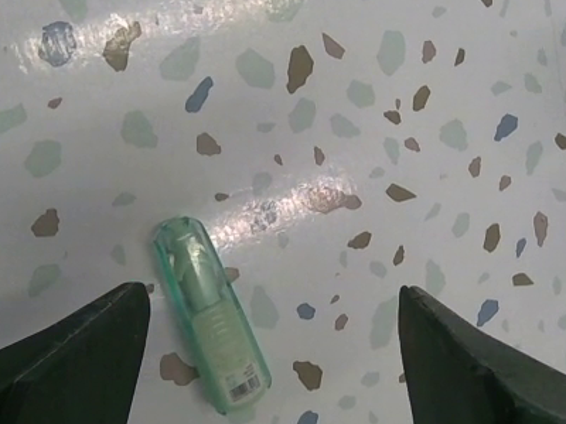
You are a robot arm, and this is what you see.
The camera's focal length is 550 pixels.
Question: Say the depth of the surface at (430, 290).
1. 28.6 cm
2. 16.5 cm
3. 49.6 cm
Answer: 1.

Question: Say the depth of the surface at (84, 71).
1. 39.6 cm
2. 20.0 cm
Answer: 2.

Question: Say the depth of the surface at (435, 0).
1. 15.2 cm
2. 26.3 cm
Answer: 2.

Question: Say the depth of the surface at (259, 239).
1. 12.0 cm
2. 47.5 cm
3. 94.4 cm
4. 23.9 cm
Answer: 4.

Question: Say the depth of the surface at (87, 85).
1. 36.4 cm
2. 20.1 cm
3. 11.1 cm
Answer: 2.

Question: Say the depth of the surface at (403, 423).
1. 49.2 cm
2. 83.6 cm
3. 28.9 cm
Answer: 3.

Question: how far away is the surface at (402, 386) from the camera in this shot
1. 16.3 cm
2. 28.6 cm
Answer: 2.

